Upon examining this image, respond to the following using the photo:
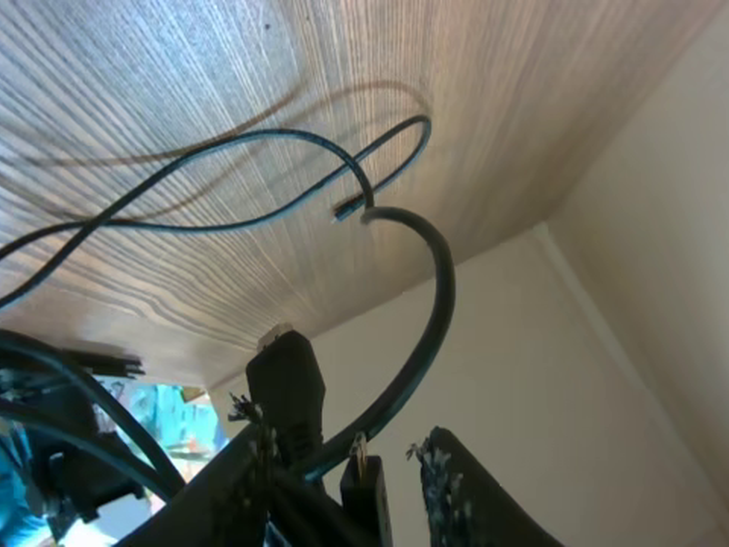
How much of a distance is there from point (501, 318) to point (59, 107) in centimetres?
90.4

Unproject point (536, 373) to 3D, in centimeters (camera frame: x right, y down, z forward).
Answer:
(34.2, 19.8, 98.3)

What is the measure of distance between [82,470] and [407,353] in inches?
26.04

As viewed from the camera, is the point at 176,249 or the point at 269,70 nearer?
the point at 269,70

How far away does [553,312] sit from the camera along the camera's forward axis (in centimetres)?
101.0

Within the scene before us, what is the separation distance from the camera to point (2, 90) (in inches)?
8.35

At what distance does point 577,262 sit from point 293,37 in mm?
868

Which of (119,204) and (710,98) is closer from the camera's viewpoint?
(119,204)

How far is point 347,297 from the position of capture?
837 mm

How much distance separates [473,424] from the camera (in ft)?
3.160

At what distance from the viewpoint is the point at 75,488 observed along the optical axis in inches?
16.56

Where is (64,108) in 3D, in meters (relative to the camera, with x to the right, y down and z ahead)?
(-0.147, -0.080, 0.236)

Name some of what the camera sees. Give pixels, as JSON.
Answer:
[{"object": "thick cord", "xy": [445, 289]}]

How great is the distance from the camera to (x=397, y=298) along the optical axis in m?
1.026

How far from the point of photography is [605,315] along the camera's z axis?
3.249 feet

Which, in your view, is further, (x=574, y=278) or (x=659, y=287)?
(x=574, y=278)

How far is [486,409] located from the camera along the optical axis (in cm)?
96.9

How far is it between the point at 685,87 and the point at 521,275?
51.5cm
